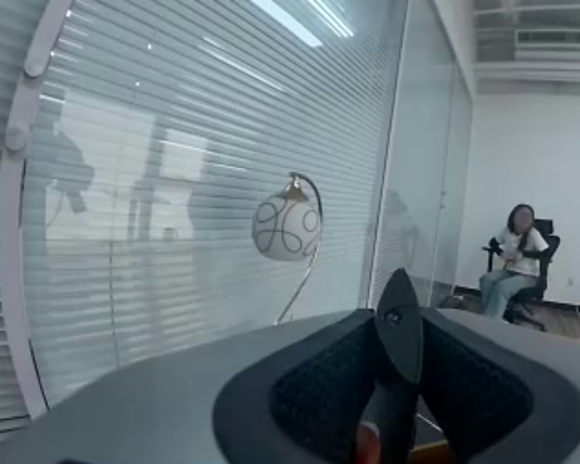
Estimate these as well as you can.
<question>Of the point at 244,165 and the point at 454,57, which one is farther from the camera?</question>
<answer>The point at 454,57 lies farther out.</answer>
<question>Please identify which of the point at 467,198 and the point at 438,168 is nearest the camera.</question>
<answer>The point at 438,168.</answer>
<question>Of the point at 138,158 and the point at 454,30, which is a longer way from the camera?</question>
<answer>The point at 454,30, it's more distant.</answer>
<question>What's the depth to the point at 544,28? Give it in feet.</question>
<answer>It's about 4.6 feet away.</answer>
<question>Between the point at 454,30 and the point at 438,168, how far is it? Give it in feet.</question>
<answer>Somewhere around 3.9 feet.</answer>
